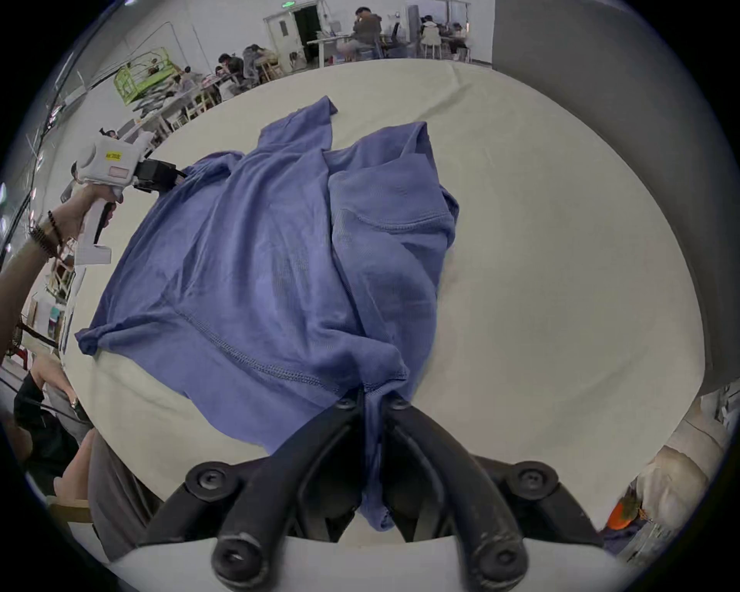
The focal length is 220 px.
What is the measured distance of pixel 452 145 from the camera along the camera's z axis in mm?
223

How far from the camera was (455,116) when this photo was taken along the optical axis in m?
0.236

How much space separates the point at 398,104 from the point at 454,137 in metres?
0.134

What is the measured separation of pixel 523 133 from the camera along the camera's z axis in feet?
0.727

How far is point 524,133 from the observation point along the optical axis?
0.222 metres

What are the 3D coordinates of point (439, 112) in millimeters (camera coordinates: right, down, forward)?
(106, -278, 244)

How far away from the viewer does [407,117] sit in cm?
23.8

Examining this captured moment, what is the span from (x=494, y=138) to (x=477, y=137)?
0.093 feet

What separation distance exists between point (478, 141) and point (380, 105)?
6.82 inches

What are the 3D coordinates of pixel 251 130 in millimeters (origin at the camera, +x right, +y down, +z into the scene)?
(-233, -325, 306)

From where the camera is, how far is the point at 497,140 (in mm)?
218

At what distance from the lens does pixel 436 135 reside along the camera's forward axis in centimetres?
22.4

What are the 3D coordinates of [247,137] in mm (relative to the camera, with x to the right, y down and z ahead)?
(-224, -290, 290)

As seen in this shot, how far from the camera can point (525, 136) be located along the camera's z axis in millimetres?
220

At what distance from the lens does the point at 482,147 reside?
0.718 ft
